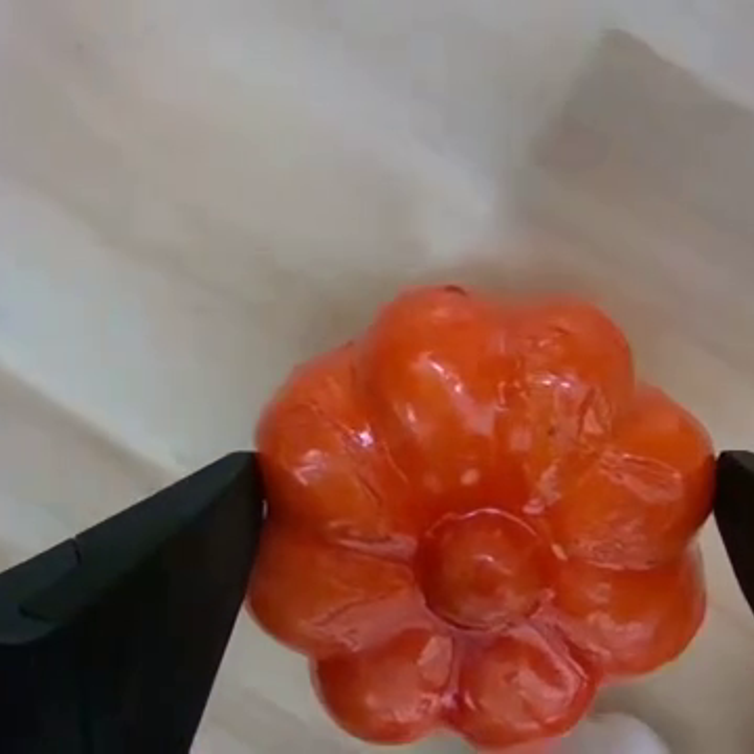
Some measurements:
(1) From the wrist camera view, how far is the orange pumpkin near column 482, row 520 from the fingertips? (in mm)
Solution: 15 millimeters
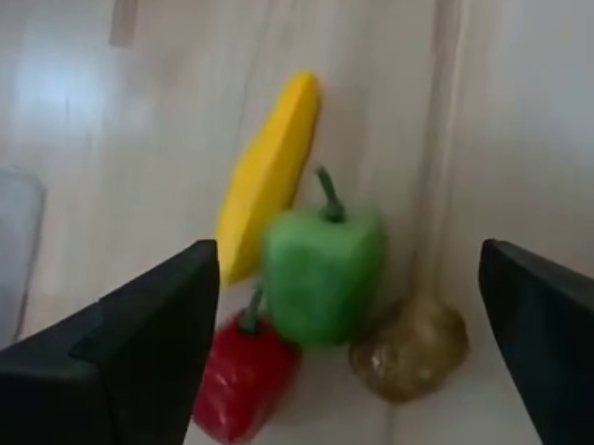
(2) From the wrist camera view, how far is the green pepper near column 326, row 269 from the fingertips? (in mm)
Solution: 8 millimeters
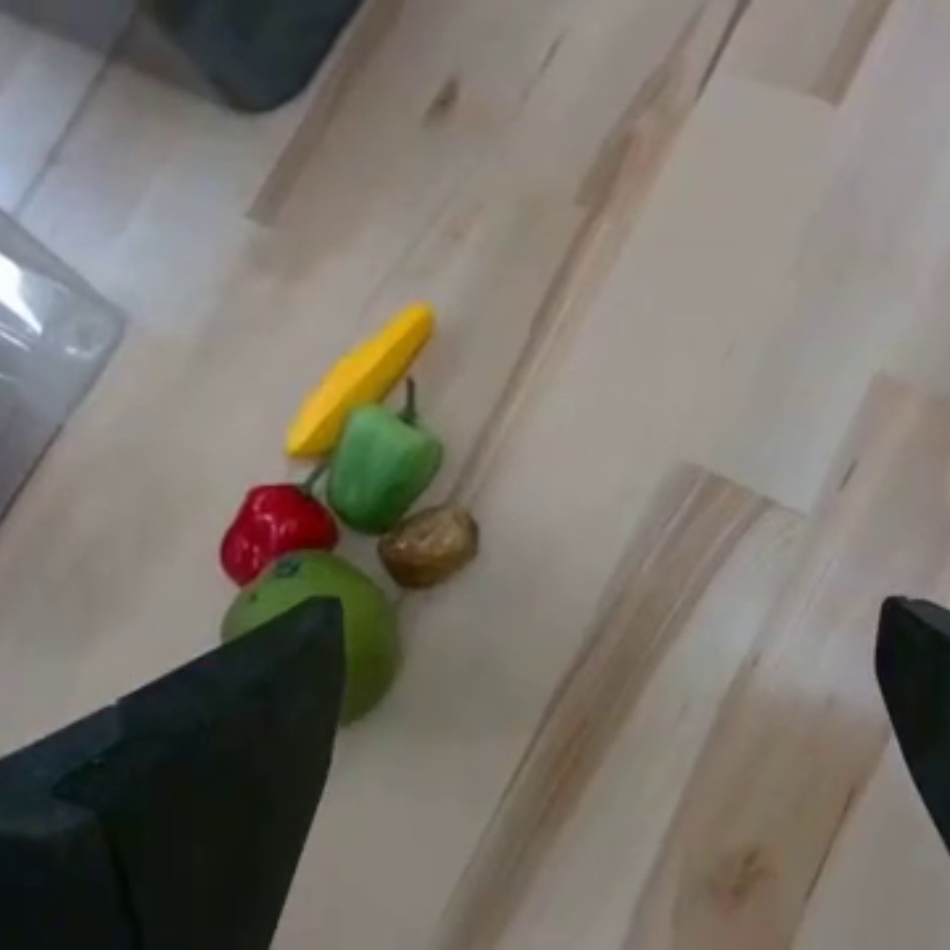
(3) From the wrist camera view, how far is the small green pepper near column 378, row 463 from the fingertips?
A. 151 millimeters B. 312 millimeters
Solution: A.
